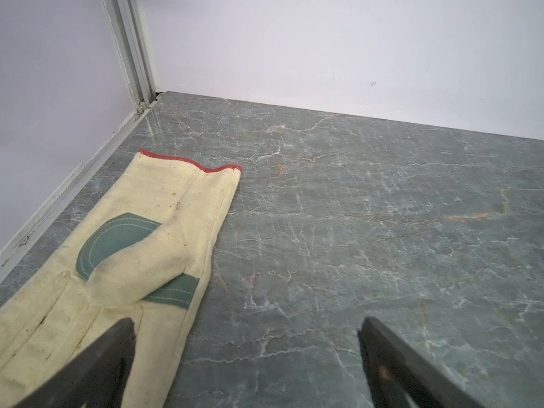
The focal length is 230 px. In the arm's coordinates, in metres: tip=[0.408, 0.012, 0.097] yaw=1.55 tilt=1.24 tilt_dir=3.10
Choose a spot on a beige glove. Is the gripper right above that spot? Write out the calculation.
Beige glove: at (130, 267)
Where the gripper would land: (238, 373)
Offset right in the picture ≈ -0.083 m
Offset up in the picture ≈ 0.058 m
Picture right, in the arm's axes = (cos(yaw), sin(yaw)) = (cos(1.55), sin(1.55)) = (0.021, 1.000)
Picture up, in the arm's axes = (-sin(yaw), cos(yaw)) = (-1.000, 0.021)
Move = offset right × picture right + offset up × picture up = -0.083 × (0.021, 1.000) + 0.058 × (-1.000, 0.021) = (-0.060, -0.082) m
Goal = tip + move = (0.408, 0.012) + (-0.060, -0.082) = (0.348, -0.070) m
Distance to move = √((-0.060)² + (-0.082)²) = 0.102 m
Lined up (within 0.02 m)? 0.102 ≥ 0.02, so no
